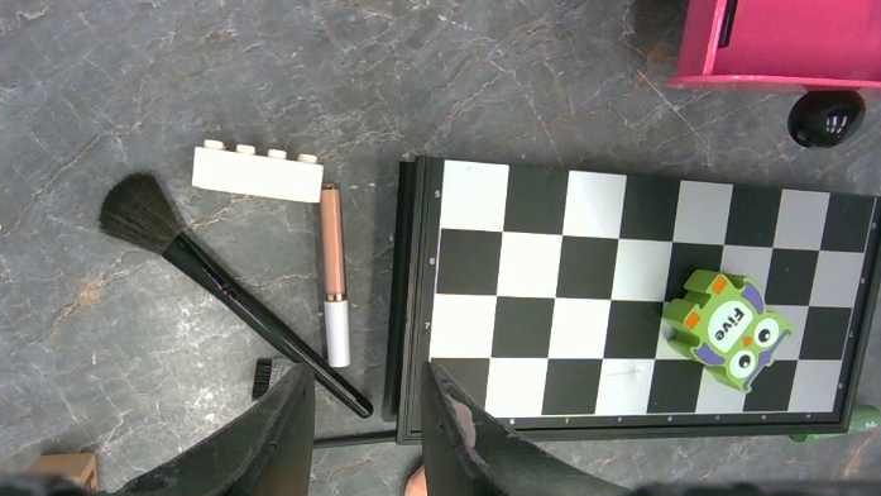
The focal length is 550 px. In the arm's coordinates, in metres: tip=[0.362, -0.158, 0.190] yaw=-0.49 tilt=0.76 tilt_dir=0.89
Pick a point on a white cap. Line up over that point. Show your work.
White cap: pixel (335, 309)
Where the gripper would land: (314, 297)
Error right in the image ≈ 0.011 m
Error up in the image ≈ -0.006 m
Image right, in the arm's axes = (cos(yaw), sin(yaw)) = (cos(-0.49), sin(-0.49)) = (0.882, -0.471)
Image up, in the arm's axes = (-sin(yaw), cos(yaw)) = (0.471, 0.882)
Move = error right * image right + error up * image up = 0.011 * (0.882, -0.471) + (-0.006) * (0.471, 0.882) = (0.007, -0.010) m
New position = tip + move = (0.362, -0.158) + (0.007, -0.010) = (0.369, -0.168) m
Length of the move = sqrt(0.007^2 + (-0.010)^2) = 0.012 m
Already lined up (within 0.02 m)? 0.012 < 0.02, so yes
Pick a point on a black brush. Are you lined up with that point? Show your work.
Black brush: pixel (138, 220)
Where the gripper would land: (314, 297)
Error right in the image ≈ -0.091 m
Error up in the image ≈ 0.045 m
Image right, in the arm's axes = (cos(yaw), sin(yaw)) = (cos(-0.49), sin(-0.49)) = (0.882, -0.471)
Image up, in the arm's axes = (-sin(yaw), cos(yaw)) = (0.471, 0.882)
Move = error right * image right + error up * image up = -0.091 * (0.882, -0.471) + 0.045 * (0.471, 0.882) = (-0.059, 0.083) m
New position = tip + move = (0.362, -0.158) + (-0.059, 0.083) = (0.303, -0.075) m
Length of the move = sqrt((-0.059)^2 + 0.083^2) = 0.102 m
Lined up (within 0.02 m)? 0.102 >= 0.02, so no
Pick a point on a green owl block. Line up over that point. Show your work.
Green owl block: pixel (731, 335)
Where the gripper would land: (314, 297)
Error right in the image ≈ 0.236 m
Error up in the image ≈ -0.024 m
Image right, in the arm's axes = (cos(yaw), sin(yaw)) = (cos(-0.49), sin(-0.49)) = (0.882, -0.471)
Image up, in the arm's axes = (-sin(yaw), cos(yaw)) = (0.471, 0.882)
Move = error right * image right + error up * image up = 0.236 * (0.882, -0.471) + (-0.024) * (0.471, 0.882) = (0.197, -0.132) m
New position = tip + move = (0.362, -0.158) + (0.197, -0.132) = (0.559, -0.290) m
Length of the move = sqrt(0.197^2 + (-0.132)^2) = 0.237 m
Already lined up (within 0.02 m)? 0.237 >= 0.02, so no
